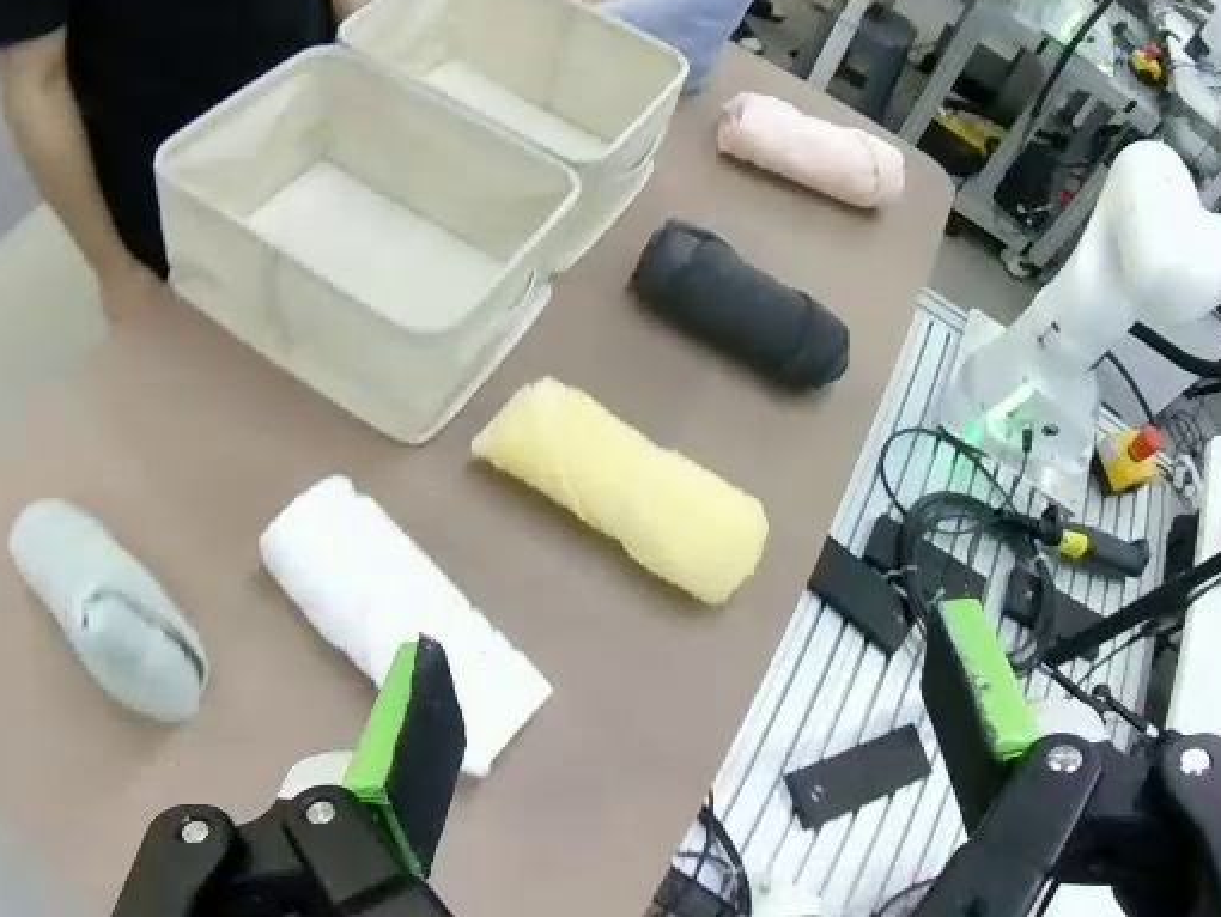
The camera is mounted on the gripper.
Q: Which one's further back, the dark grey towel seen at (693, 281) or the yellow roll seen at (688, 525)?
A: dark grey towel
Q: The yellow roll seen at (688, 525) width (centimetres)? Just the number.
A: 7.6
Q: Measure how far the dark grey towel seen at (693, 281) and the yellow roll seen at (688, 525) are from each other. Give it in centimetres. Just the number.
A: 24.0
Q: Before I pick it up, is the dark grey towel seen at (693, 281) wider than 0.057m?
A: yes
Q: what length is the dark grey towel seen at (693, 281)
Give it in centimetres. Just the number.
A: 20.7
